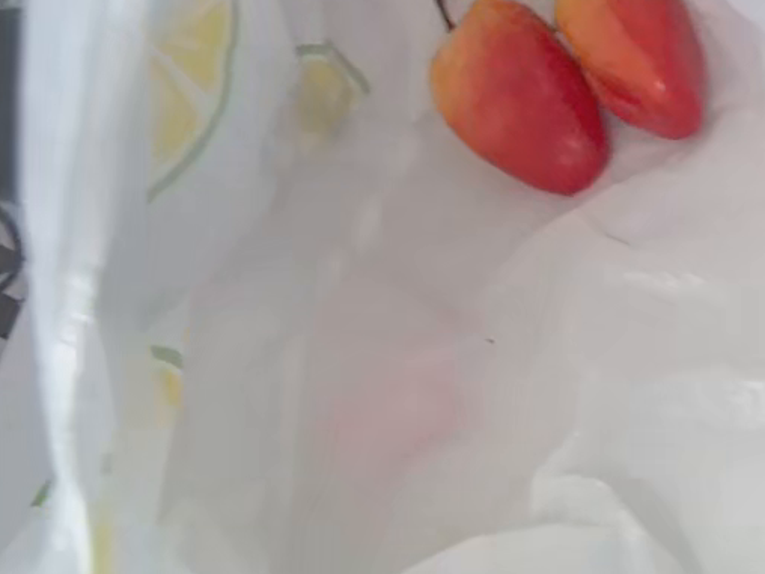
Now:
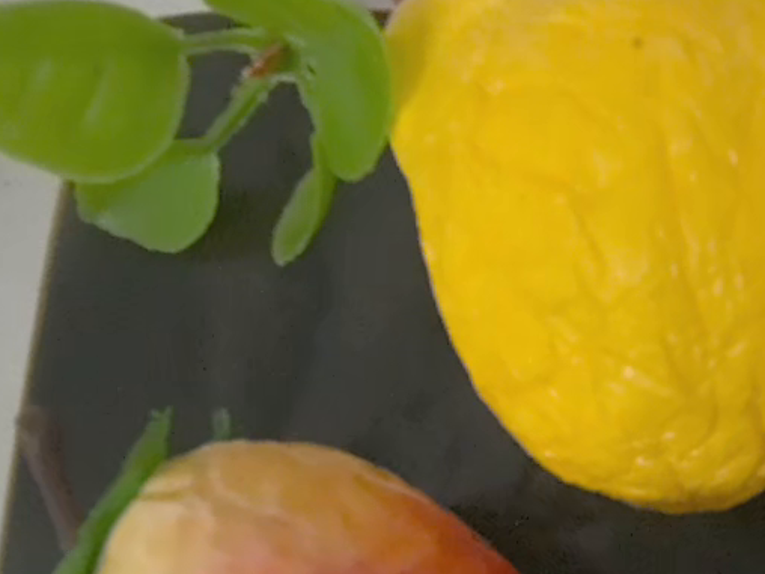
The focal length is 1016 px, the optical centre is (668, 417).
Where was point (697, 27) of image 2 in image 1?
out of view
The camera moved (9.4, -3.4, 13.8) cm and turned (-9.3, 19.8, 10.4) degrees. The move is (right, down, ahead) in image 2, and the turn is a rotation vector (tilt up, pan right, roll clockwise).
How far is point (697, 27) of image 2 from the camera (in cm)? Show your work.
Match in image 1: out of view, so can't triangulate
Depth by eye ≈ 10.0 cm
